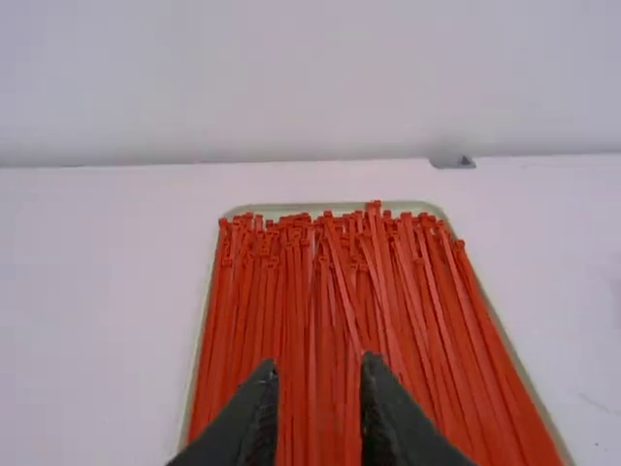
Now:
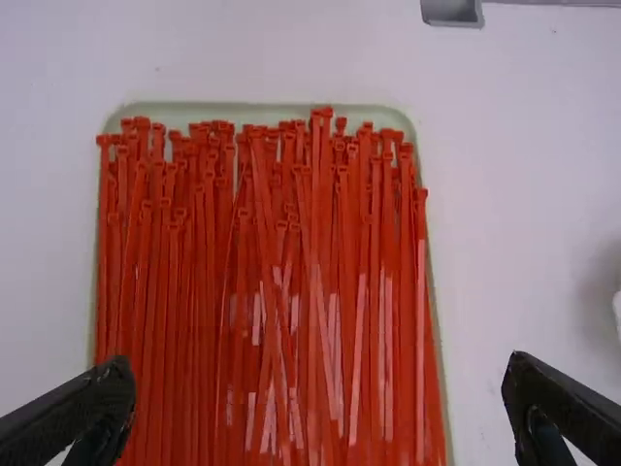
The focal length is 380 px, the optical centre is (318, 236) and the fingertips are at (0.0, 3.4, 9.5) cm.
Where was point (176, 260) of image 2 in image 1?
[271, 285]
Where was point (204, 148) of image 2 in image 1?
[291, 226]
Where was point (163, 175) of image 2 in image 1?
[262, 239]
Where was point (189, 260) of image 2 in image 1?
[282, 287]
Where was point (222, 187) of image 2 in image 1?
[306, 245]
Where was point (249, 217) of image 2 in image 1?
[327, 262]
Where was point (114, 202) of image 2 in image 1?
[226, 254]
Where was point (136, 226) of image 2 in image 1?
[242, 267]
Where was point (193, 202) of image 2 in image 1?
[284, 254]
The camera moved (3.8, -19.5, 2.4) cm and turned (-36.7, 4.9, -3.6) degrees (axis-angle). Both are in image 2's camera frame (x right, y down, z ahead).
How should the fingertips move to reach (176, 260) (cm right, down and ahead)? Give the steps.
Same point in image 1: (271, 285)
Lens distortion: small
Without the rotation = (271, 285) rotated by (36.7, -4.9, 3.6) degrees = (232, 16)
Parallax in y = 16 - 260 = -244 px
Pixels from centre = 16 - 236 = -220 px
Depth = (focal length * move down - pixels from centre * move ahead) / parallax = (380 * (-19.5) - (-220) * 2.4) / (-244) = (-7410 - (-528)) / (-244) = -6882 / (-244) = 28.2 cm
Right of the camera ~ -10.7 cm
Down from the camera ~ 1.8 cm
From the fingertips = (right, down, depth) - fingertips = (-10.7, 1.8, 28.2) - (0.0, 3.4, 9.5) = (-10.7, -1.6, 18.7) cm
If I closed now, would that point be between the fingertips? no
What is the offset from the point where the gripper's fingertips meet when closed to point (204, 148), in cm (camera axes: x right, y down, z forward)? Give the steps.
Same point in image 1: (291, 226)
Lens distortion: small
Without the rotation = (291, 226) rotated by (36.7, -4.9, 3.6) degrees = (255, -69)
Parallax in y = -69 - 148 = -217 px
Pixels from centre = -69 - 236 = -305 px
Depth = (focal length * move down - pixels from centre * move ahead) / parallax = (380 * (-19.5) - (-305) * 2.4) / (-217) = (-7410 - (-732)) / (-217) = -6678 / (-217) = 30.8 cm
Right of the camera = (x - centre x) * depth / focal length = (204 - 318) * 30.8 / 380 = -9.2 cm
Down from the camera = (y - centre y) * depth / focal length = (148 - 236) * 30.8 / 380 = -7.1 cm
From the fingertips = (right, down, depth) - fingertips = (-9.2, -7.1, 30.8) - (0.0, 3.4, 9.5) = (-9.2, -10.5, 21.3) cm
If I closed now, would that point be between the fingertips? no
